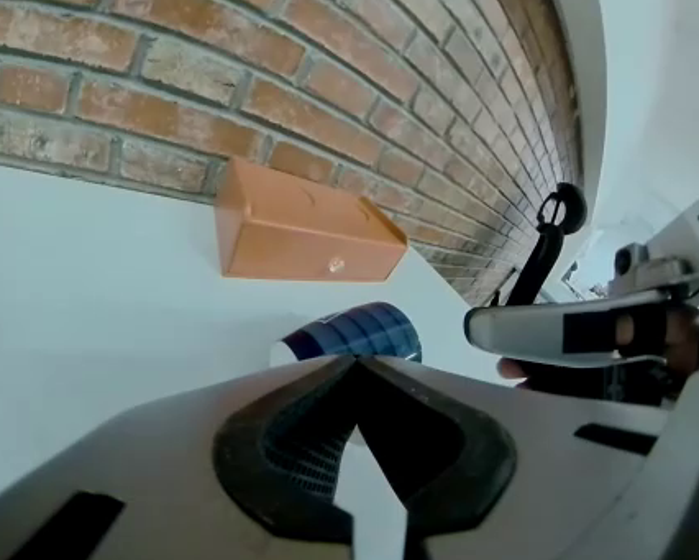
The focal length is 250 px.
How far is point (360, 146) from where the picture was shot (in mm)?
352

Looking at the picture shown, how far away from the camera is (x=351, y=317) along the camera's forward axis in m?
0.175

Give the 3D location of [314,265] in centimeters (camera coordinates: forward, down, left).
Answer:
(28.4, -1.7, 4.1)

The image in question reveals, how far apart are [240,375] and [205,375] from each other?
25mm

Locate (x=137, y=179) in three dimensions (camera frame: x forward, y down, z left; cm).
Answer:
(23.1, -11.3, 26.2)

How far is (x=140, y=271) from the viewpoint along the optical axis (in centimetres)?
18.2

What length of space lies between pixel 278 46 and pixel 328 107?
0.104m

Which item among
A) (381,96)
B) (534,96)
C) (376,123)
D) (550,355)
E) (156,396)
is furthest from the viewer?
(534,96)

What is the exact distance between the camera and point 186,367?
157 millimetres

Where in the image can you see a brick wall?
(150, 35)

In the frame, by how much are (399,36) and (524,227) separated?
110.2 cm

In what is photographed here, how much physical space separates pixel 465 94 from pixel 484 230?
541mm

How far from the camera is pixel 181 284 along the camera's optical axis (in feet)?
0.658

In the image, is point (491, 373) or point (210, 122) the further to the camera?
point (491, 373)

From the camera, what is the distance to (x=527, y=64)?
0.362 m

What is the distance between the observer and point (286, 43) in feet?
0.659

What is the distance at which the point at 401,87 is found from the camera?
30.4cm

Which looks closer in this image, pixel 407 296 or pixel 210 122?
pixel 210 122
